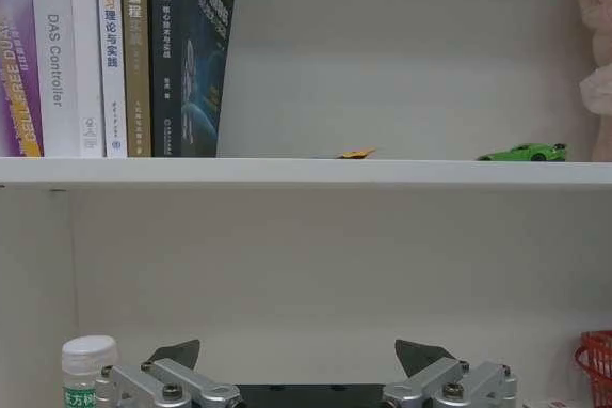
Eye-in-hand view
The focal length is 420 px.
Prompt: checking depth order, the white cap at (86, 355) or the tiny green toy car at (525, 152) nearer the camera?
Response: the white cap

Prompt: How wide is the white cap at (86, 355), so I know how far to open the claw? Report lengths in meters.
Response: 0.039 meters

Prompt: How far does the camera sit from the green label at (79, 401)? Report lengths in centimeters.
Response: 31.1 centimeters

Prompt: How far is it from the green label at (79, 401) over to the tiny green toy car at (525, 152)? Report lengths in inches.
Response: 17.9 inches

